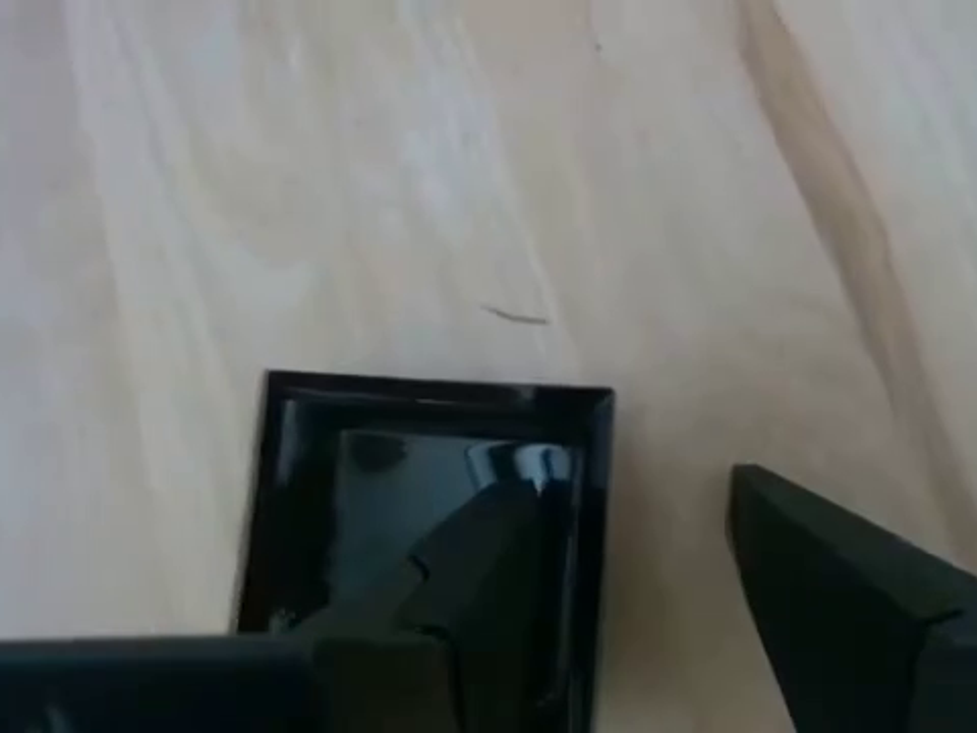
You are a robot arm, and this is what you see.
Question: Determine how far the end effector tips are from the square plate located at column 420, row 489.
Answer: The gap is 1.3in.

